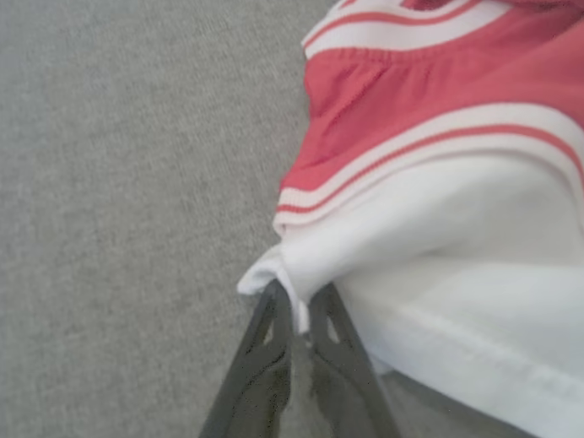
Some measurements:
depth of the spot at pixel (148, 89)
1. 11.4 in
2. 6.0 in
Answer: 2
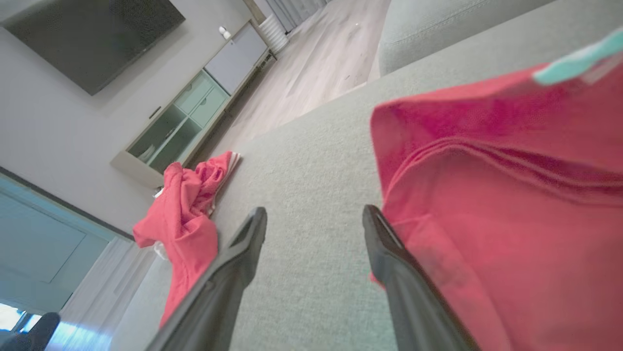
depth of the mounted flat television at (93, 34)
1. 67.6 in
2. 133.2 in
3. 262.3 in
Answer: 1
